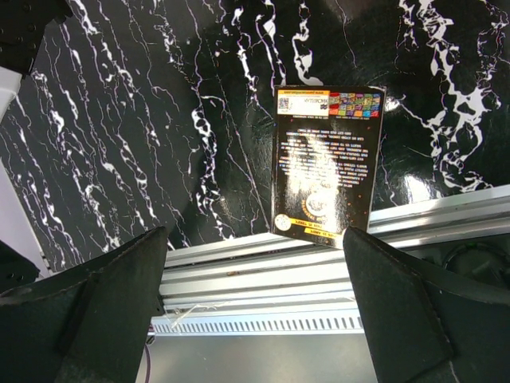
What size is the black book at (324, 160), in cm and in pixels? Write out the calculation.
Physical span ≈ 19.3 cm
Opposite edges: (317, 242), (331, 86)
Apparent span = sqrt((331 - 317)^2 + (242 - 86)^2) = 157 px
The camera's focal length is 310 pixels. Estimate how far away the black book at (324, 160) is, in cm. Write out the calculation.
Depth = focal length * physical span / apparent span = 310 * 19.3 / 157 = 38.1 cm
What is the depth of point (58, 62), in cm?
53.8
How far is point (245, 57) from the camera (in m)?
0.403
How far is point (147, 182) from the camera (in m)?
0.530
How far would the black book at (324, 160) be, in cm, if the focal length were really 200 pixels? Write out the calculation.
Depth = focal length * physical span / apparent span = 200 * 19.3 / 157 = 24.6 cm
